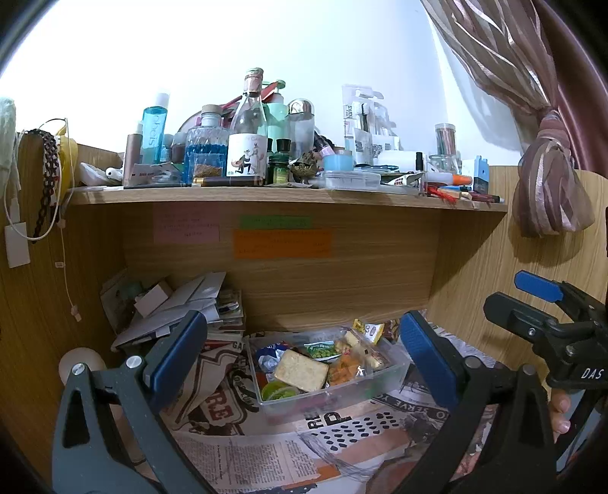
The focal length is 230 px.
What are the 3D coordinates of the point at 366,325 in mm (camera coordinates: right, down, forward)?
(123, 154, 429)

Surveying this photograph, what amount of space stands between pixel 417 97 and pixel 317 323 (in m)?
0.645

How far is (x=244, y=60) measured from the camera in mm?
387

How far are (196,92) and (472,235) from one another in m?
0.696

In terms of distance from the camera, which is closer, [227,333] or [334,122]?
[227,333]

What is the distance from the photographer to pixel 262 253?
476 millimetres

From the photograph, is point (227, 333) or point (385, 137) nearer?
point (227, 333)

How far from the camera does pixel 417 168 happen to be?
29.1cm

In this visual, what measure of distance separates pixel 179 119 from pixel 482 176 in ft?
2.121

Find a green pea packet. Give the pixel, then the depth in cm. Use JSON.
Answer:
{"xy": [323, 351], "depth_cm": 38.6}

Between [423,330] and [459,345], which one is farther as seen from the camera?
[459,345]

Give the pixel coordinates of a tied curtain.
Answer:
(547, 182)

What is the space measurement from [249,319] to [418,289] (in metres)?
0.451

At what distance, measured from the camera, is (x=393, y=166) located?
0.997ft

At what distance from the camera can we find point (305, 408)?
285 mm

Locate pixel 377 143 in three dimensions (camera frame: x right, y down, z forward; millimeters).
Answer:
(151, -209, 430)

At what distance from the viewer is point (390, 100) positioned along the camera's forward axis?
18.57 inches

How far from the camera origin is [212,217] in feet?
1.433

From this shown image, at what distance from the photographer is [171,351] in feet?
0.234

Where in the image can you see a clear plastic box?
(395,370)

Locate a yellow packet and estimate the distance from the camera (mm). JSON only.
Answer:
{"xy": [365, 328], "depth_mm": 430}

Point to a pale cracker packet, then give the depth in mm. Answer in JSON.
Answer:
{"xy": [302, 368], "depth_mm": 324}

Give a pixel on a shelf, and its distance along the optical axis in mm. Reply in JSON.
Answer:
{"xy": [266, 195], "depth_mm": 243}
